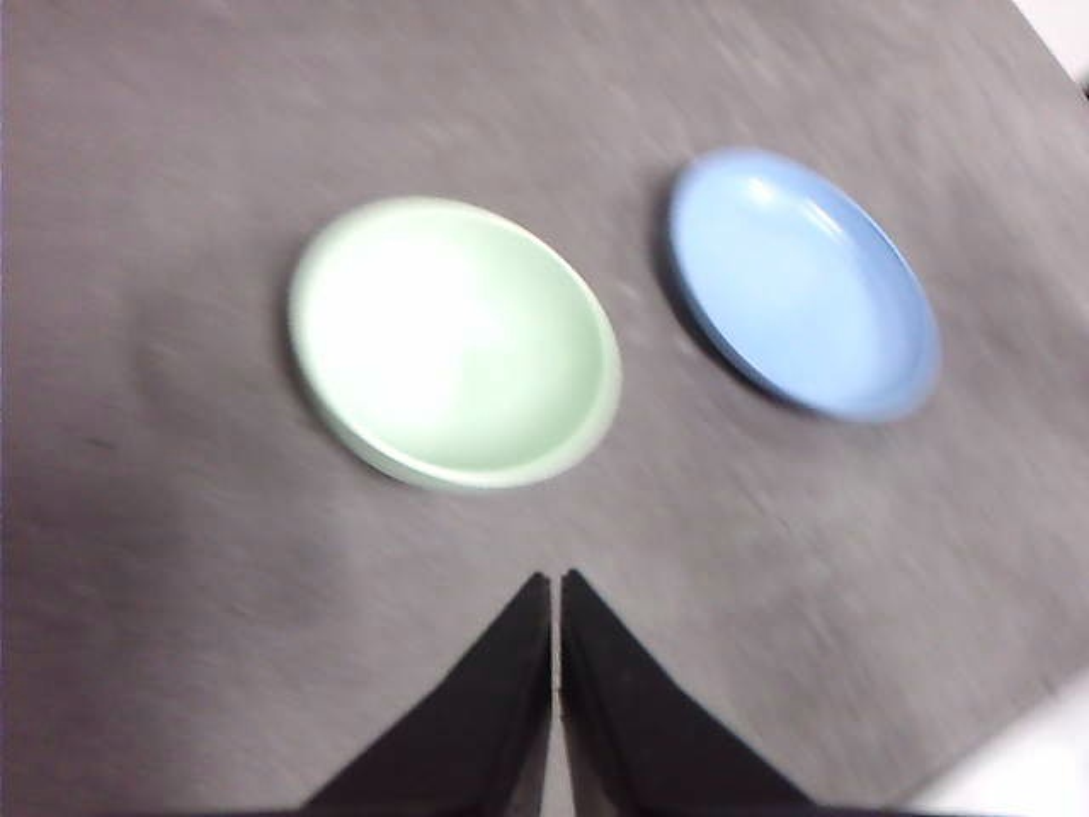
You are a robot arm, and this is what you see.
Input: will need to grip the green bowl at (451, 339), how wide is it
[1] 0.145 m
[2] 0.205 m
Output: 1
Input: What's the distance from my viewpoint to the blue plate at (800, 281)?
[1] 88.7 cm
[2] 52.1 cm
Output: 2
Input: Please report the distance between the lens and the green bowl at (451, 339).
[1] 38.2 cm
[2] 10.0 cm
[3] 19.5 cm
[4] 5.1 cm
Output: 1
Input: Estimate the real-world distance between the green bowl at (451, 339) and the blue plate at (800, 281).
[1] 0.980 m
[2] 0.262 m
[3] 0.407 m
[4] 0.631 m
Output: 2
